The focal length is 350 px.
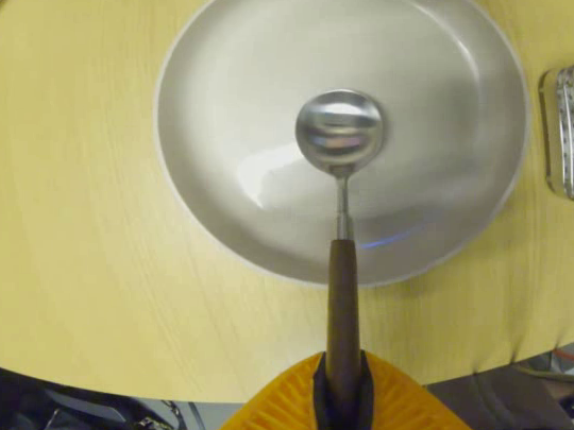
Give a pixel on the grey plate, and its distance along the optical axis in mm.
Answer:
(258,34), 182 mm

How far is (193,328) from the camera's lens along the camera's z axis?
0.244 metres

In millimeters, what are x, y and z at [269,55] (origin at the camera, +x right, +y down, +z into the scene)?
(-14, -107, 185)

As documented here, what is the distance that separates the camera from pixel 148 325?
0.249 metres

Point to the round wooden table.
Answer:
[35, 183]

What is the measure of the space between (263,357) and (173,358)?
7.8cm

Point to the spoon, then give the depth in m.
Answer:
[339, 140], 0.185 m

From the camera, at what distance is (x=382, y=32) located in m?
0.175

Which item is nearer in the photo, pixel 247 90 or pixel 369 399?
pixel 369 399

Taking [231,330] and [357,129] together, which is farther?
[231,330]

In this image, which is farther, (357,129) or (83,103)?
(83,103)

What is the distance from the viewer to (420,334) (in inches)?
8.78

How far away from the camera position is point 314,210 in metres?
0.207

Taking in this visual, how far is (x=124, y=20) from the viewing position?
194mm

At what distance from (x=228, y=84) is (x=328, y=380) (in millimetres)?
182

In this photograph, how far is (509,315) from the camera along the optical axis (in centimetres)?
21.1

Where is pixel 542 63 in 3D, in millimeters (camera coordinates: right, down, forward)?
(170, -127, 171)

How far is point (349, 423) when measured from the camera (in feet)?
0.307

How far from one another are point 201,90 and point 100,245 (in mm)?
147

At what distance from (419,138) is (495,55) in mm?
76
